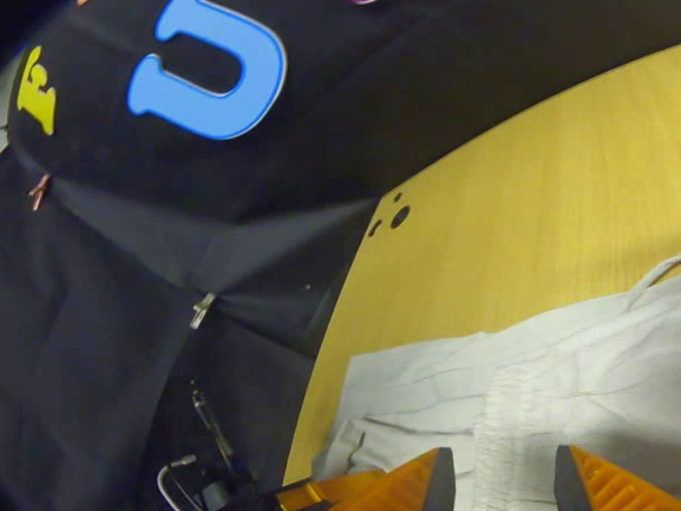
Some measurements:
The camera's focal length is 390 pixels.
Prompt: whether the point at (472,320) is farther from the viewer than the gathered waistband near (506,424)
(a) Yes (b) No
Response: (a)

